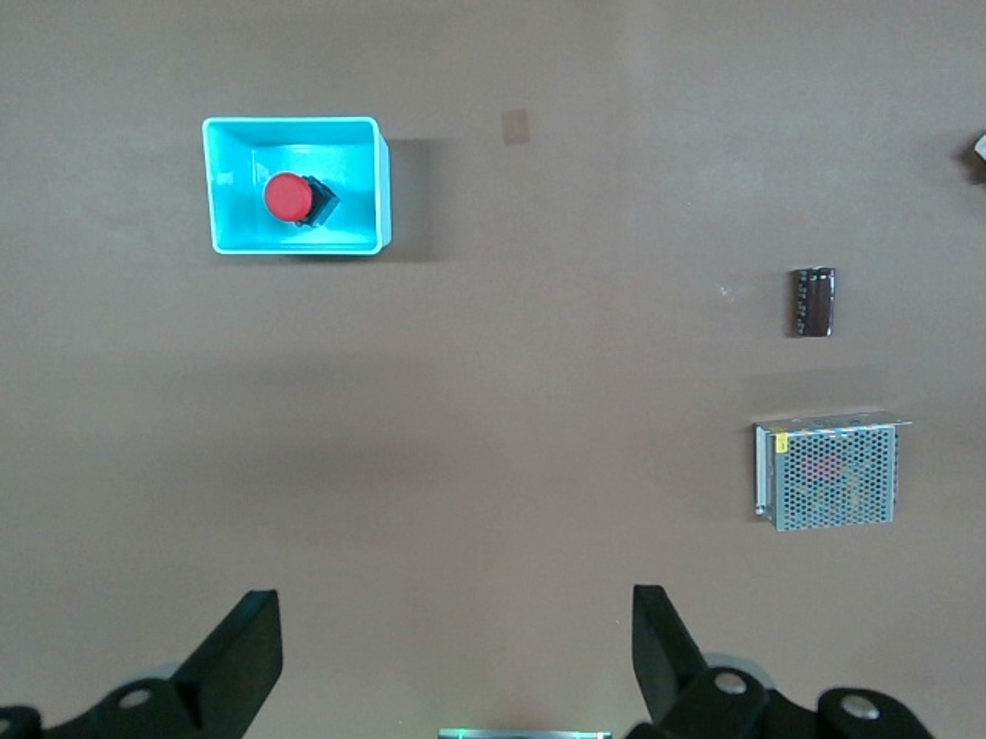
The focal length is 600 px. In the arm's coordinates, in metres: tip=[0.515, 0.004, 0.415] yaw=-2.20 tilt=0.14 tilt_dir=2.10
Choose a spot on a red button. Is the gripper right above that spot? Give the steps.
Red button: pixel (288, 193)
Spot straight below the gripper: (511, 345)
Offset right in the picture ≈ -0.175 m
Offset up in the picture ≈ 0.141 m
Picture right, in the arm's axes = (cos(yaw), sin(yaw)) = (cos(-2.20), sin(-2.20)) = (-0.589, -0.808)
Picture up, in the arm's axes = (-sin(yaw), cos(yaw)) = (0.808, -0.589)
Move = offset right × picture right + offset up × picture up = -0.175 × (-0.589, -0.808) + 0.141 × (0.808, -0.589) = (0.217, 0.058) m
Goal = tip + move = (0.515, 0.004) + (0.217, 0.058) = (0.732, 0.062) m
Length of the move = √(0.217² + 0.058²) = 0.225 m
Lined up (within 0.02 m)? 0.225 ≥ 0.02, so no
